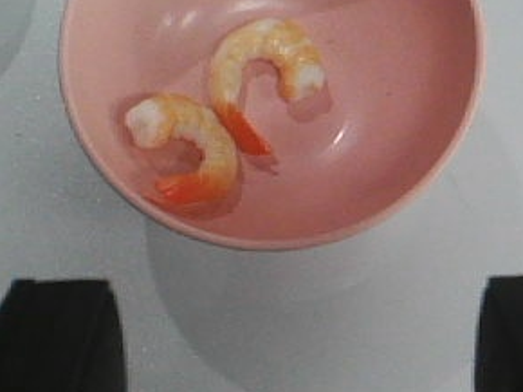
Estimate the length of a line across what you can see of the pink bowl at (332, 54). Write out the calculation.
Physical span: about 13.4 cm
Opposite edges: (60, 54), (482, 54)
Span in the image = 482 - 60 = 422 px
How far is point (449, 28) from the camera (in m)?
0.296
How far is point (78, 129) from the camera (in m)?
0.275
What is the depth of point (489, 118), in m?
0.338
